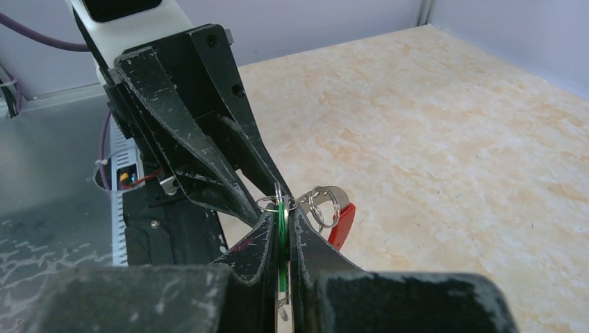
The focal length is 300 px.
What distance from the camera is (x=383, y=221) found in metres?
0.389

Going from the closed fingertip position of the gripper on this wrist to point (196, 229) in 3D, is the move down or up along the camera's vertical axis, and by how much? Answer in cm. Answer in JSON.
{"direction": "down", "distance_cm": 5.8}

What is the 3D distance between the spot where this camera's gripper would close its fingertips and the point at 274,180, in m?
0.029

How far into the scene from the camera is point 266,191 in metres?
0.187

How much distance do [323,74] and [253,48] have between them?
0.655ft

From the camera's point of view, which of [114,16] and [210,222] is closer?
[114,16]

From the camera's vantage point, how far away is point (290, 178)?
0.446 m

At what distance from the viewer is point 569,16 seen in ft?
1.867

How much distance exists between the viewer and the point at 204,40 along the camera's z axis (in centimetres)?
17.8

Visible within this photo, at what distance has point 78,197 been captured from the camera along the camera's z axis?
424 mm

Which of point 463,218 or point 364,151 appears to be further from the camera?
point 364,151

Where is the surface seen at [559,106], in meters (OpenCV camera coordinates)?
(0.495, -0.116, 0.554)

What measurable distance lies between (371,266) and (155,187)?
1.022 feet

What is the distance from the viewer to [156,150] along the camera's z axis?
199 millimetres

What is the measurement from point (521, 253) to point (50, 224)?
0.594 m

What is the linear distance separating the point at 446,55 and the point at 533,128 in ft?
0.933

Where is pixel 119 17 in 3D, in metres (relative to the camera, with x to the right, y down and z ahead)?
(-0.101, -0.087, 0.171)

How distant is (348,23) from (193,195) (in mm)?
740

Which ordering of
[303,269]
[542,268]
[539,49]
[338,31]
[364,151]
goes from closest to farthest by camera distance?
[303,269], [542,268], [364,151], [539,49], [338,31]

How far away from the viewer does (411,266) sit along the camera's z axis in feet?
1.132

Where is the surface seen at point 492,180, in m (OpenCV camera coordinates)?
(0.286, 0.018, 0.432)

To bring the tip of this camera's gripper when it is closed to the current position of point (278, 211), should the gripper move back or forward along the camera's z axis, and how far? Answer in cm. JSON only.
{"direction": "back", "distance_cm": 2.0}

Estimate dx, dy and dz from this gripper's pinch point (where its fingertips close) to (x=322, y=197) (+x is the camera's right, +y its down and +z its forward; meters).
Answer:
(0.020, -0.004, 0.025)

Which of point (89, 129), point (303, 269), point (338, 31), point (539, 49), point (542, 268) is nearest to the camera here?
point (303, 269)

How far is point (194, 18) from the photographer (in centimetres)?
63.6

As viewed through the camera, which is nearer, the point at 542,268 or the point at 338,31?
the point at 542,268

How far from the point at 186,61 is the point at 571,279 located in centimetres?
44.2
